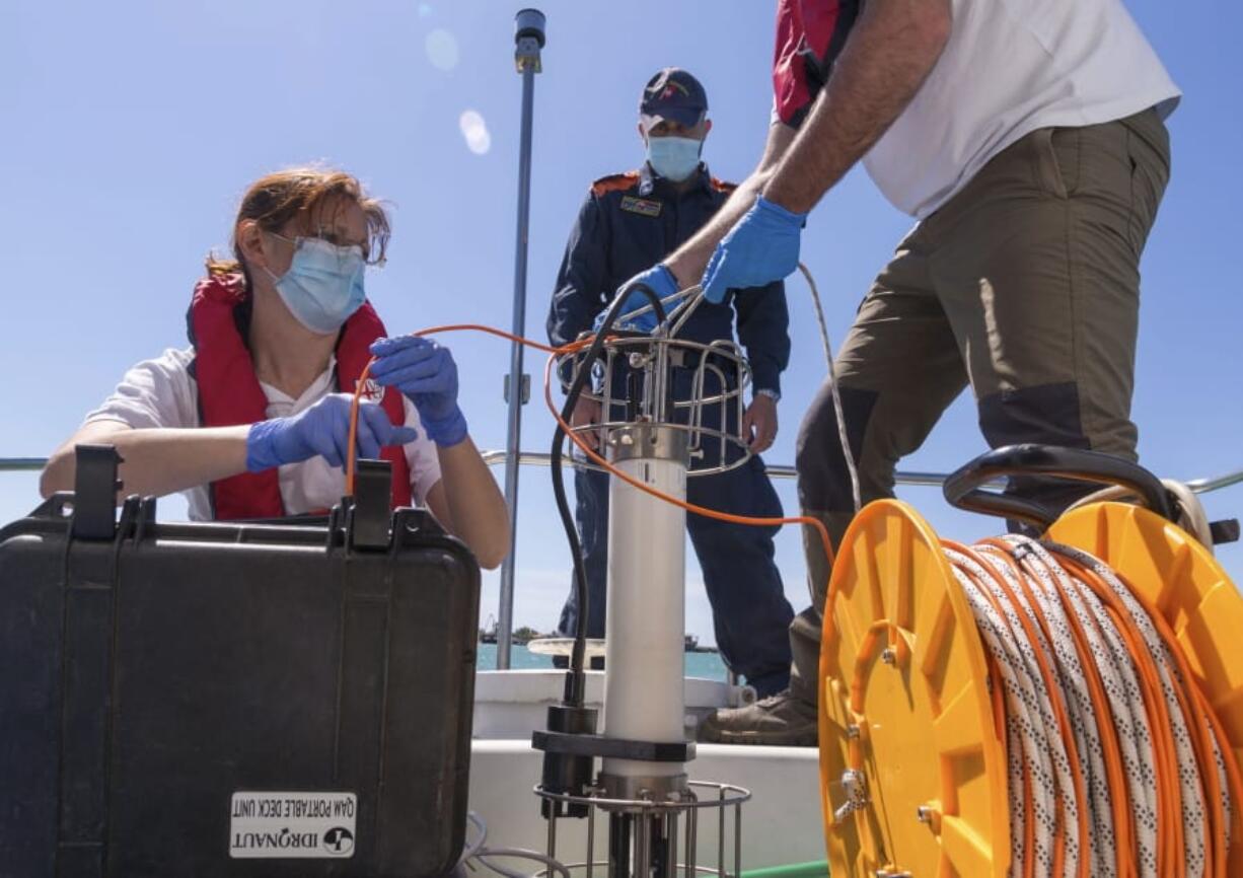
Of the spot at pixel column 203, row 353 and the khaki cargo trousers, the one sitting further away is the spot at pixel column 203, row 353.
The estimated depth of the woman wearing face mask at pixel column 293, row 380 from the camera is 2.56 m.
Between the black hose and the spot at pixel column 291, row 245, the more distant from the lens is the spot at pixel column 291, row 245.
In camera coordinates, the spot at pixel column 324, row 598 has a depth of 1.62 m.
